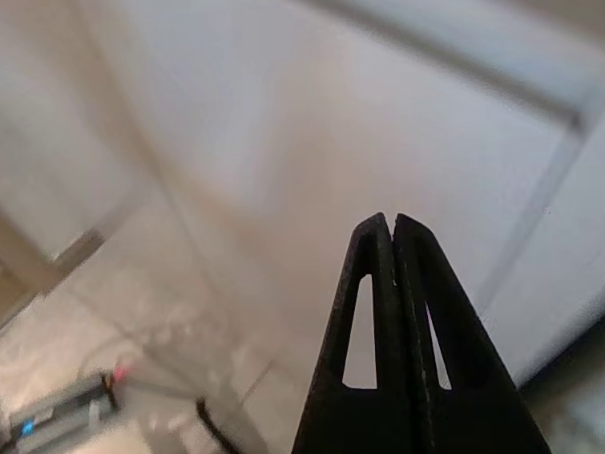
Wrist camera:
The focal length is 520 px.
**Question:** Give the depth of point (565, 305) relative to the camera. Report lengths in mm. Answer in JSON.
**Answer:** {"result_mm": 358}

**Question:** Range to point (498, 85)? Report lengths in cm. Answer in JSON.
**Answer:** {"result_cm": 24.1}

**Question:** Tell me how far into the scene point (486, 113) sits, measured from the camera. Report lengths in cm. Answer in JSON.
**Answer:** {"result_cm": 26.2}

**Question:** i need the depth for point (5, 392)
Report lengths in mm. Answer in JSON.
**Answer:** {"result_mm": 1367}

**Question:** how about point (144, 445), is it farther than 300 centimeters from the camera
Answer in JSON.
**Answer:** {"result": false}

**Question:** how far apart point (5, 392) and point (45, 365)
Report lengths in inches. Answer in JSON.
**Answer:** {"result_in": 4.3}

